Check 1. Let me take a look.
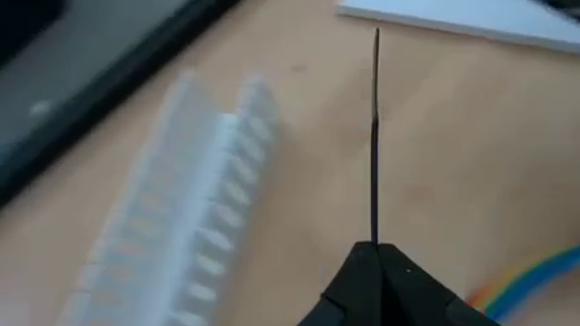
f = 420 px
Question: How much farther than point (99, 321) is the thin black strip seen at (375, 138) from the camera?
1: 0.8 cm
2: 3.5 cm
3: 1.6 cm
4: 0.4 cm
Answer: 2

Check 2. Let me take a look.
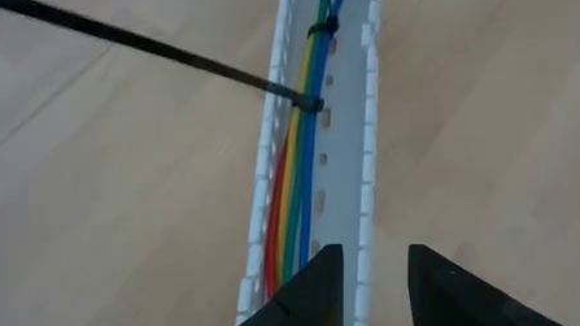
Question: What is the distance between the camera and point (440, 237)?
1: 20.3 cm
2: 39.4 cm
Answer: 1

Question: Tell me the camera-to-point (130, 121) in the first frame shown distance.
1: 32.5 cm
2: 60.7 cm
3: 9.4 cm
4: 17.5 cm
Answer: 1

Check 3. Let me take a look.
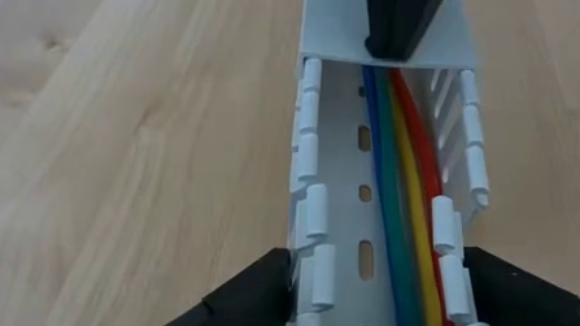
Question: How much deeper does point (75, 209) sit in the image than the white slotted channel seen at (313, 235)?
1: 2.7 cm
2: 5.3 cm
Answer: 2

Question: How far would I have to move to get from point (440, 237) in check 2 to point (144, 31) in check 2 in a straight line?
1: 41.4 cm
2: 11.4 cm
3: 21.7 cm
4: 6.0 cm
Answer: 3

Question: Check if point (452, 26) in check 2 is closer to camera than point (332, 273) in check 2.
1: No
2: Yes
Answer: 1

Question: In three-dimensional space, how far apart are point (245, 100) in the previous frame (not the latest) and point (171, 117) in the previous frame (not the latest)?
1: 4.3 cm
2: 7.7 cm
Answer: 1

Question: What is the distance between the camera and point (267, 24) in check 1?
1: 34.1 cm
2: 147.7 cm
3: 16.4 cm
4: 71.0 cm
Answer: 1

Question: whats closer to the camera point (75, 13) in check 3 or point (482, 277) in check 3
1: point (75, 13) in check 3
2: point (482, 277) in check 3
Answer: 2

